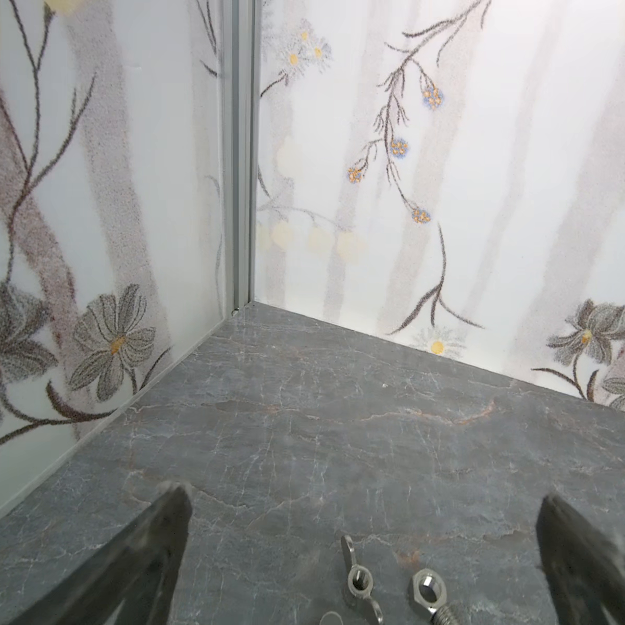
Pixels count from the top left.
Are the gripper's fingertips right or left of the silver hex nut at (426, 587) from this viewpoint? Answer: left
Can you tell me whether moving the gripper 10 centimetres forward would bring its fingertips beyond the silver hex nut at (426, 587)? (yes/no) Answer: Yes.
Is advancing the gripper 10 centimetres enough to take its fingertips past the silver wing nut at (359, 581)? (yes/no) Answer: Yes.
